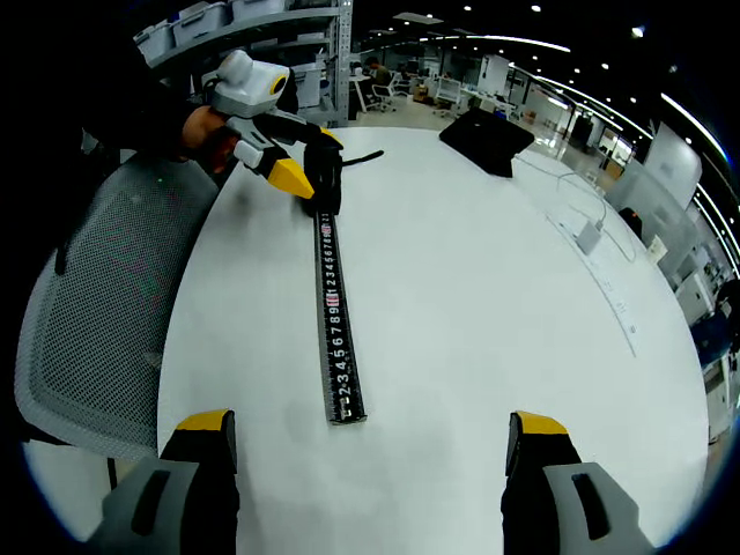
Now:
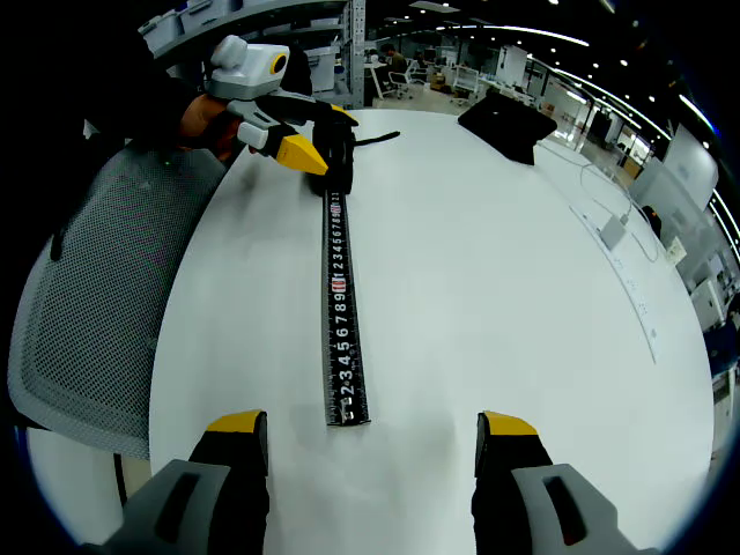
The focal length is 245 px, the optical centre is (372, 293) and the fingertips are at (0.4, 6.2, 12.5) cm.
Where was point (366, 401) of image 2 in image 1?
[361, 400]
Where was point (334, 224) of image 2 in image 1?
[326, 244]
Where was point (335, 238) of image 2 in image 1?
[327, 257]
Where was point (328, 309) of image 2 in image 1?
[325, 321]
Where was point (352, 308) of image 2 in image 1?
[345, 320]
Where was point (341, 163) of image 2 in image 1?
[330, 187]
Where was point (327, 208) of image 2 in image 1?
[318, 229]
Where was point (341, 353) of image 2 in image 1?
[338, 359]
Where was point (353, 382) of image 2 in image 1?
[349, 384]
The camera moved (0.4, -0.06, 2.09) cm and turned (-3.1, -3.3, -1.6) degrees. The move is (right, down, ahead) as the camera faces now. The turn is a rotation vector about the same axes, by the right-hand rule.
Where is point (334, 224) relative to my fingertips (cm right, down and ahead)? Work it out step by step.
In image 1: (326, 244)
Lens distortion: small
Without the rotation = (326, 244) rotated by (3.1, 3.3, 1.6) degrees = (342, 229)
Shift in x = 342 - 334 = 8 px, too small to triangulate
Depth ~ 22.5 cm
Right of the camera ~ -3.6 cm
Down from the camera ~ -6.5 cm
Offset = (right, down, depth) - fingertips = (-3.6, -6.5, 22.5) - (0.4, 6.2, 12.5) = (-4.0, -12.7, 10.0) cm
Between the fingers? no
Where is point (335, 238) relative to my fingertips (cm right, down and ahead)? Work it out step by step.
In image 1: (327, 257)
Lens distortion: small
Without the rotation = (327, 257) rotated by (3.1, 3.3, 1.6) degrees = (342, 243)
Shift in x = 342 - 335 = 7 px, too small to triangulate
Depth ~ 21.4 cm
Right of the camera = (x - centre x) * depth / focal length = (335 - 372) * 21.4 / 245 = -3.2 cm
Down from the camera = (y - centre y) * depth / focal length = (238 - 293) * 21.4 / 245 = -4.8 cm
Offset = (right, down, depth) - fingertips = (-3.2, -4.8, 21.4) - (0.4, 6.2, 12.5) = (-3.6, -11.0, 8.9) cm
Between the fingers? no
